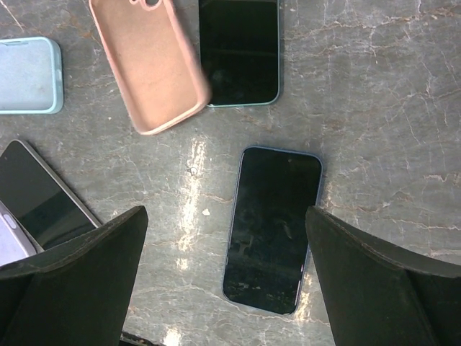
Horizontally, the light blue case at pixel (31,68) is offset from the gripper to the left.
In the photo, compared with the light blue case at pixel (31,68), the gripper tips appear lower.
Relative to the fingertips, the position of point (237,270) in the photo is lower.
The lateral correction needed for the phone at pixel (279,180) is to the right.
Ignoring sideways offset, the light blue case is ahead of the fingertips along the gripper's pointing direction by 8in.
